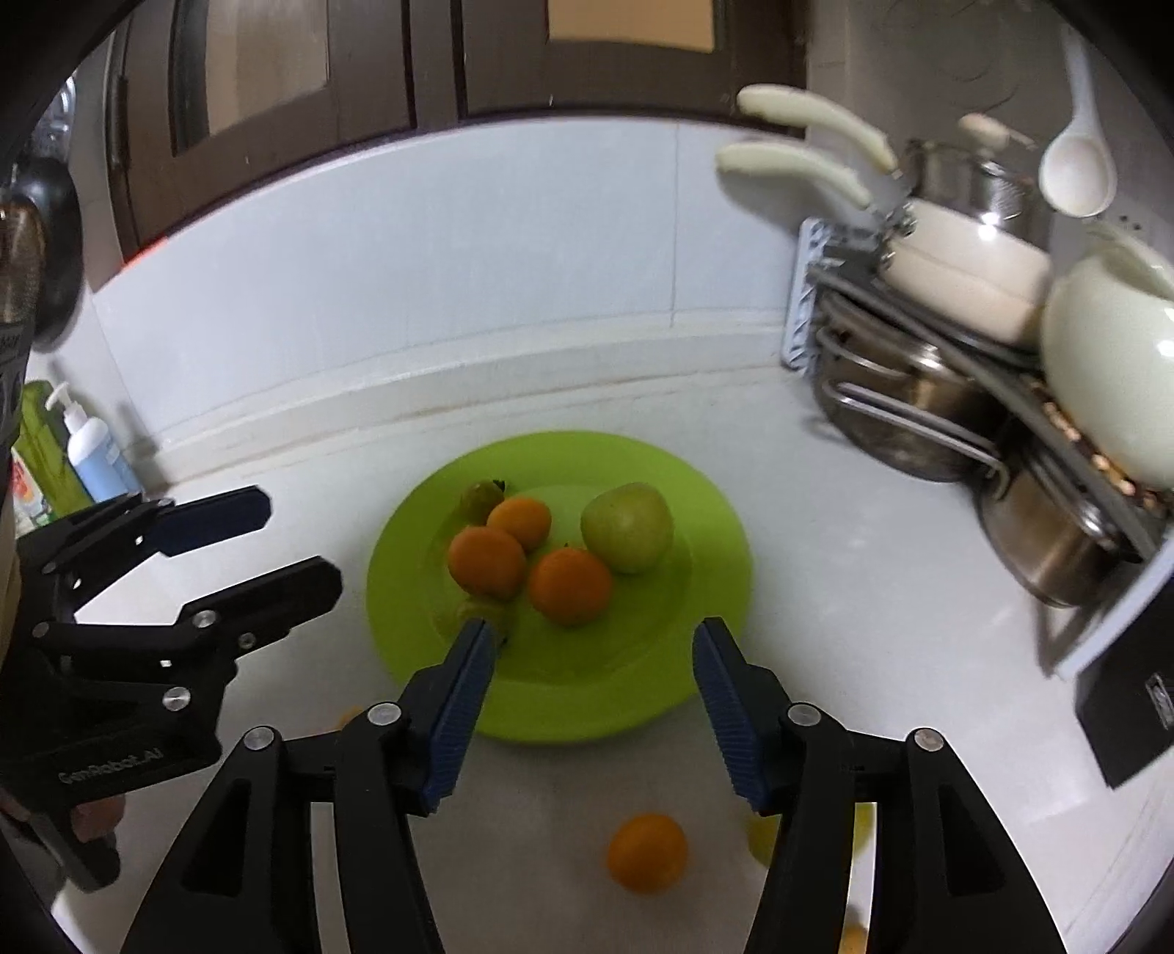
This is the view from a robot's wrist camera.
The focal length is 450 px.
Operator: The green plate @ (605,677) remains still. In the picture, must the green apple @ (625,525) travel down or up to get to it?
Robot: down
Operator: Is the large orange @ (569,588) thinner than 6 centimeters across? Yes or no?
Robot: yes
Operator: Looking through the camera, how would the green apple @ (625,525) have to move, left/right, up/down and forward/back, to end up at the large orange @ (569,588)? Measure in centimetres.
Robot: 2.8 centimeters left, 3.0 centimeters down and 1.6 centimeters back
